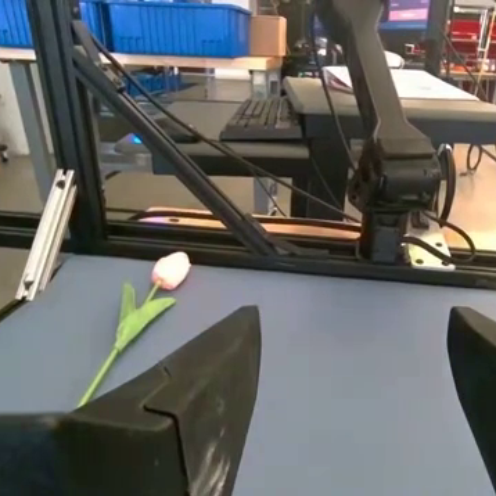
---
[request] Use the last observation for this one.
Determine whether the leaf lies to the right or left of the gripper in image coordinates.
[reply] left
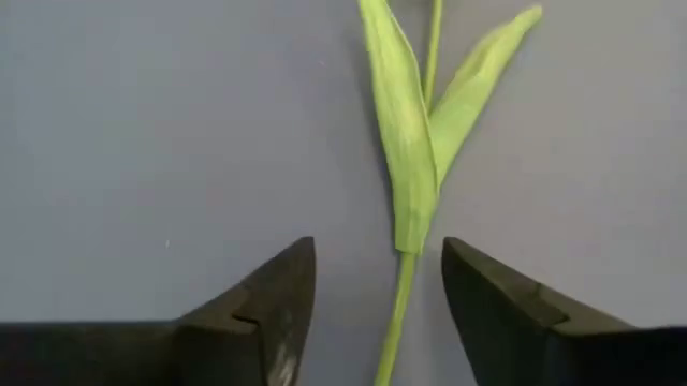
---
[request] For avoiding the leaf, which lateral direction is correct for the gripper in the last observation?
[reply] left
